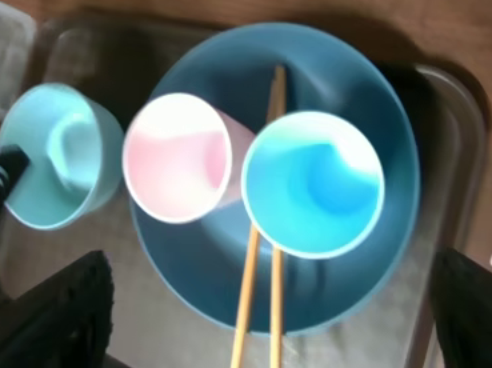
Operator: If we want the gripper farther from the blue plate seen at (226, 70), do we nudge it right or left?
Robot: right
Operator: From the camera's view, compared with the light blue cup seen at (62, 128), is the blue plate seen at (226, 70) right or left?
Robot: right
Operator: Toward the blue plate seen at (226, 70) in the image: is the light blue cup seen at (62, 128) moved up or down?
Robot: up
